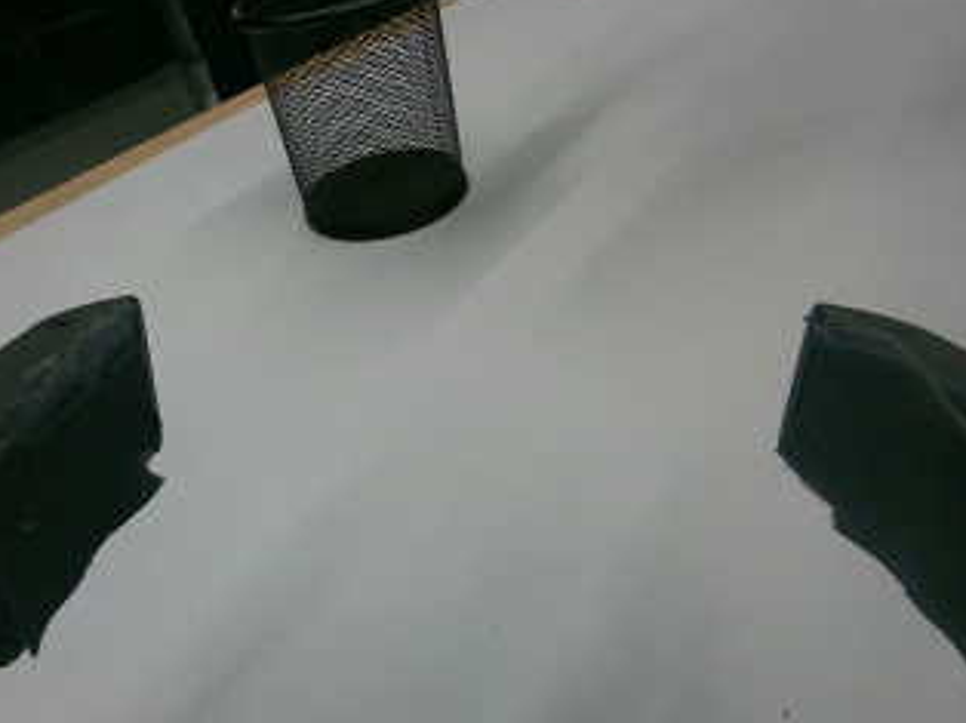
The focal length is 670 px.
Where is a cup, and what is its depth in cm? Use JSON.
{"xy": [346, 38], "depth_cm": 25.6}
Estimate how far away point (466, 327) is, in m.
0.248
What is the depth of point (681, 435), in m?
0.192
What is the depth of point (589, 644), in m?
0.151
